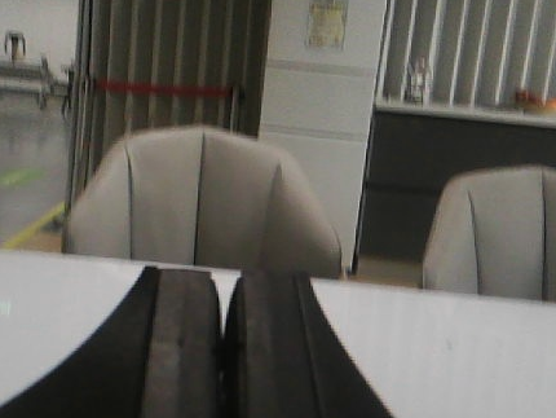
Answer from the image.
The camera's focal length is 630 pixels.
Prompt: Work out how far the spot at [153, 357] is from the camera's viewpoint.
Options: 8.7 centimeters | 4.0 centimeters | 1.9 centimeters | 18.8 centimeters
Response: 8.7 centimeters

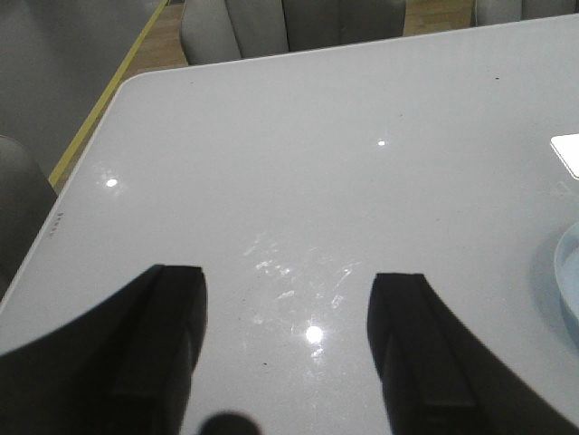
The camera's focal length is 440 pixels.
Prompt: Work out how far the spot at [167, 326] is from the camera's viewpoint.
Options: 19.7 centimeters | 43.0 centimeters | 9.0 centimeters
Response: 9.0 centimeters

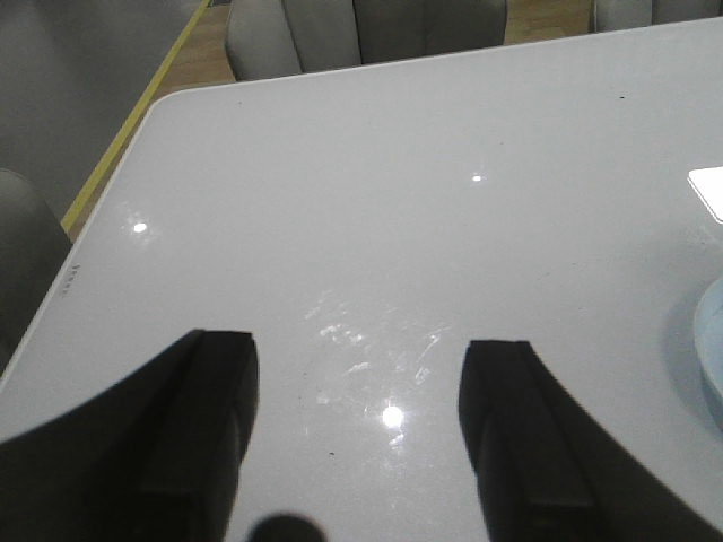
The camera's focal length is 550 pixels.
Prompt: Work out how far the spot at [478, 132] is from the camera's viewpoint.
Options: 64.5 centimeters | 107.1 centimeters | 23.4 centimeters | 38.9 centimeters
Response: 64.5 centimeters

